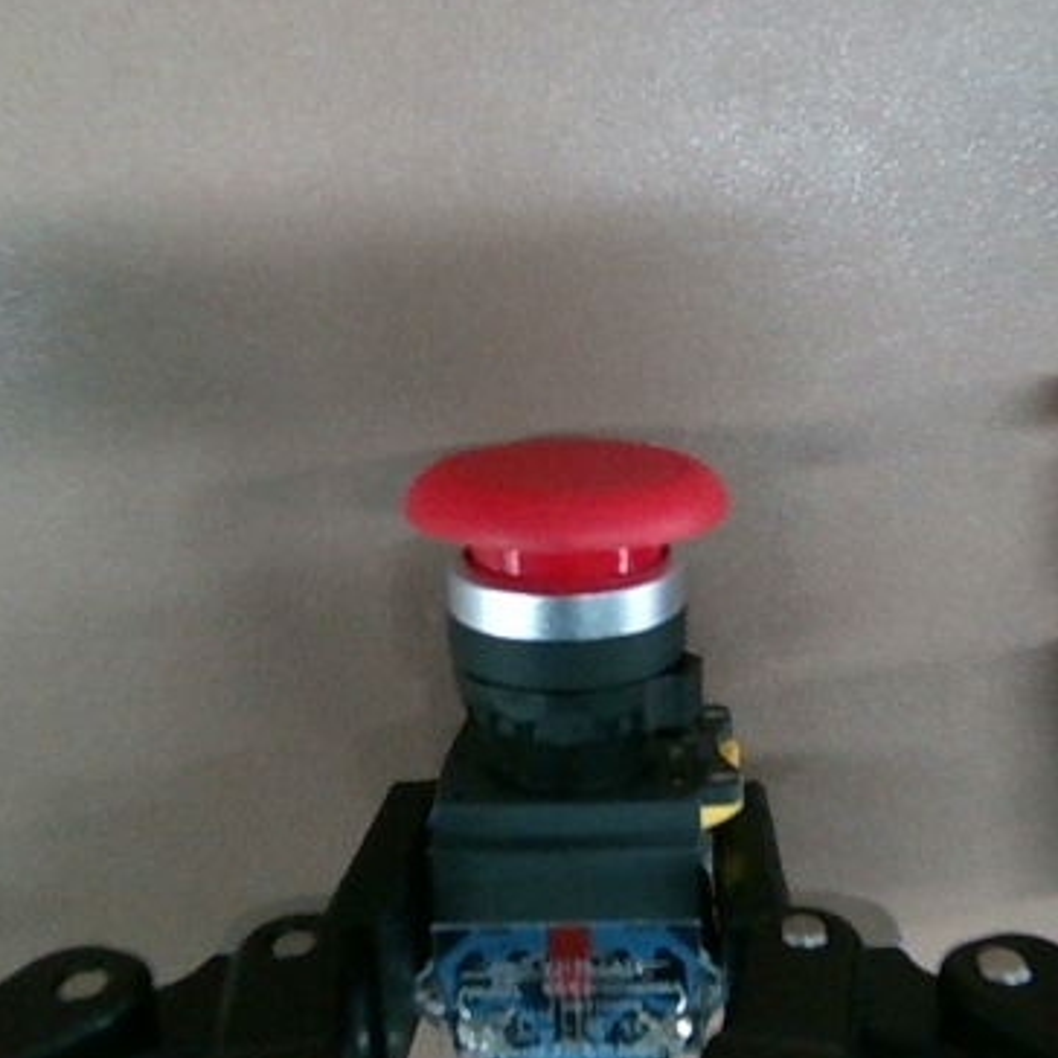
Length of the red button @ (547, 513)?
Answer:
Roughly 3.7 centimetres at its longest.
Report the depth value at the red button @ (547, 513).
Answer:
Maybe 12.7 centimetres.
